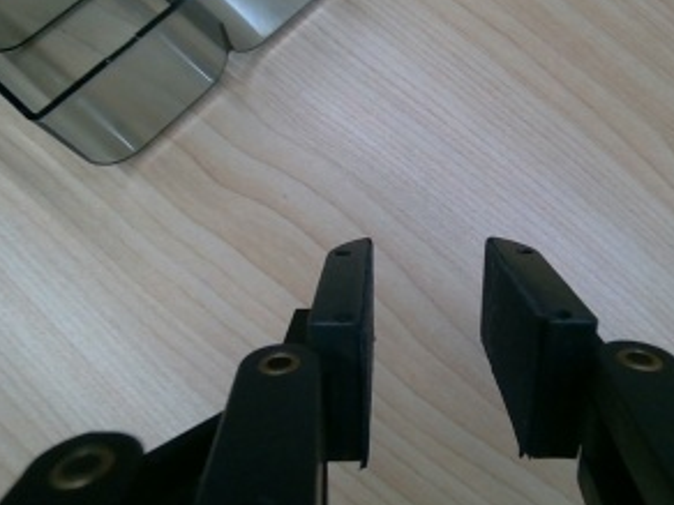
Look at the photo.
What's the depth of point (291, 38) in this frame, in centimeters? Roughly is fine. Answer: 19
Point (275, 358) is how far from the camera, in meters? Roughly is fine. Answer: 0.07
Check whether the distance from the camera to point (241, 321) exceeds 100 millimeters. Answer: yes
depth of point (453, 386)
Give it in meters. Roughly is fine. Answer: 0.17
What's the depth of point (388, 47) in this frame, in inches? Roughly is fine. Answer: 8
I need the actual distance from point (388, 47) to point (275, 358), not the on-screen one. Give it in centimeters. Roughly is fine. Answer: 16
